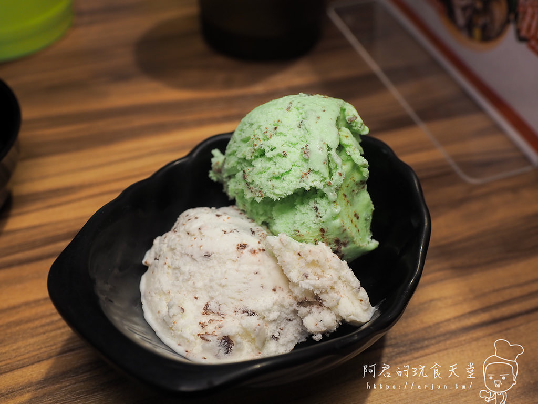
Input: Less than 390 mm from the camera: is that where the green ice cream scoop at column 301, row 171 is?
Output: yes
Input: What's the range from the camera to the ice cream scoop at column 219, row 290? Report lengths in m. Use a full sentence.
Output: The depth of the ice cream scoop at column 219, row 290 is 0.28 m.
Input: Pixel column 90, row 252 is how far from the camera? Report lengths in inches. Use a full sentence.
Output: Relative to the camera, pixel column 90, row 252 sits at a depth of 11 in.
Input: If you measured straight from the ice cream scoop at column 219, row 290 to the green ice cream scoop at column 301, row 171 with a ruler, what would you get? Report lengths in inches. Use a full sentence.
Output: Between the ice cream scoop at column 219, row 290 and the green ice cream scoop at column 301, row 171, the distance is 2 in.
